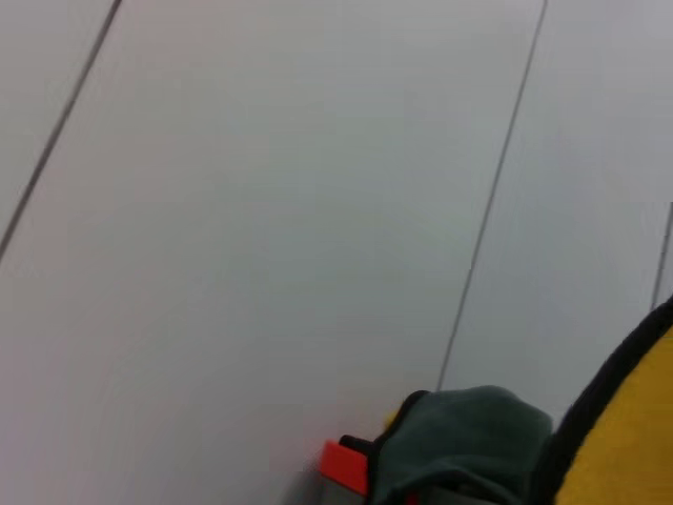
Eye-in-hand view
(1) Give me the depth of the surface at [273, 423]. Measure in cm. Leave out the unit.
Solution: 46
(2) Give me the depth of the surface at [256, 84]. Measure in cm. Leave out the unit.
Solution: 46
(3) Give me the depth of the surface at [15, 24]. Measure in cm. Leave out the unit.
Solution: 38
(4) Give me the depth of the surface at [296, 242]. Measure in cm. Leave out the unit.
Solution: 47
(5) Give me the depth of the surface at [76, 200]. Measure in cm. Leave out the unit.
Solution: 39
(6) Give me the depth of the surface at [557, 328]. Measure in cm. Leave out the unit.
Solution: 68
